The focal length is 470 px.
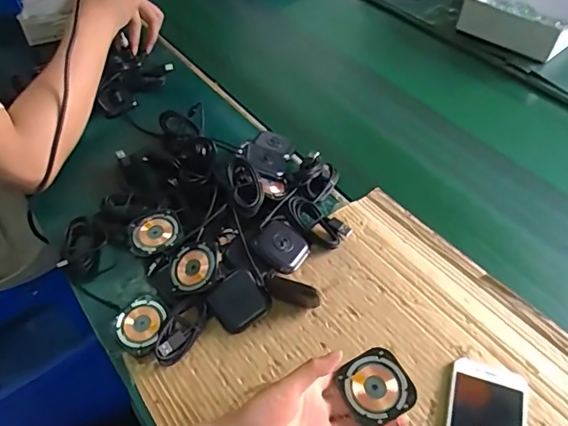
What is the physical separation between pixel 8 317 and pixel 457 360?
111.7cm

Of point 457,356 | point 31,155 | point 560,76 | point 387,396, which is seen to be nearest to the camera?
point 387,396

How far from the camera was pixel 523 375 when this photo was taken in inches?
18.48

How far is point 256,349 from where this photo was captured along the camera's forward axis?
484 millimetres

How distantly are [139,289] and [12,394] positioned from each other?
0.507 meters

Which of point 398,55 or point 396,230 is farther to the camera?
point 398,55

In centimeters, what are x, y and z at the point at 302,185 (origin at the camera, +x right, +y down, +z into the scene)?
(2.2, -3.5, 60.0)

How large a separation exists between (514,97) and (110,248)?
2.269ft

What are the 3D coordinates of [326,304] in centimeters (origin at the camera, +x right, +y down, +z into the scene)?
(4.5, 10.0, 51.9)

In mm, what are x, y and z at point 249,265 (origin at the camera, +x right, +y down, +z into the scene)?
(-38, 57, 518)

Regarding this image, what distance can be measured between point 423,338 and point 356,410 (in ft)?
0.384

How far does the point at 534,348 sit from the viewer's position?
0.496 m

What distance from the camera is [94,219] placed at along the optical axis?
1.918ft

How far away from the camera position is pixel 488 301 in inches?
20.73

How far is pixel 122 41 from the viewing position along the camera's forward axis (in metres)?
0.806

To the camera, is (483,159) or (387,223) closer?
(387,223)

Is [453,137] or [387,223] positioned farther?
[453,137]

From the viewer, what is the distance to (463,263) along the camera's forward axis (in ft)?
1.841

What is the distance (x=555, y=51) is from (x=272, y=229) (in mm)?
603

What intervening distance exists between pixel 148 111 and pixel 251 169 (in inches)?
10.51

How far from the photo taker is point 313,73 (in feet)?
2.945

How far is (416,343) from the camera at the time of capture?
1.616 feet

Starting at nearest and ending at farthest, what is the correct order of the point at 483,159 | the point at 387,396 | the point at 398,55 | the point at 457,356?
the point at 387,396, the point at 457,356, the point at 483,159, the point at 398,55
